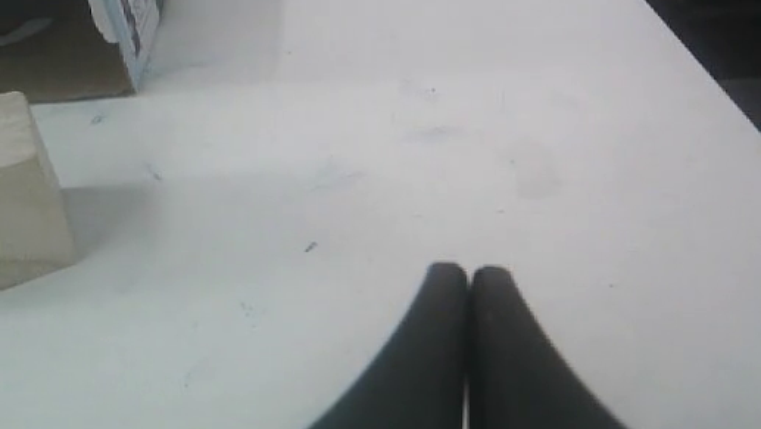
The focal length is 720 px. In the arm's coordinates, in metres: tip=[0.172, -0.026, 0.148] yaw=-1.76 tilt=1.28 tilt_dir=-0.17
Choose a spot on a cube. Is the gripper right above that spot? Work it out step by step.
Cube: at (28, 195)
Spot straight below the gripper: below the image
Offset right in the image ~ -0.187 m
Offset up in the image ~ 0.151 m
Image right, in the arm's axes = (cos(yaw), sin(yaw)) = (cos(-1.76), sin(-1.76)) = (-0.188, -0.982)
Image up, in the arm's axes = (-sin(yaw), cos(yaw)) = (0.982, -0.188)
Move = offset right * image right + offset up * image up = -0.187 * (-0.188, -0.982) + 0.151 * (0.982, -0.188) = (0.183, 0.155) m
Target = tip + move = (0.172, -0.026) + (0.183, 0.155) = (0.355, 0.129) m
Length of the move = sqrt(0.183**2 + 0.155**2) = 0.240 m
Lined up (within 0.02 m)? 0.240 >= 0.02, so no
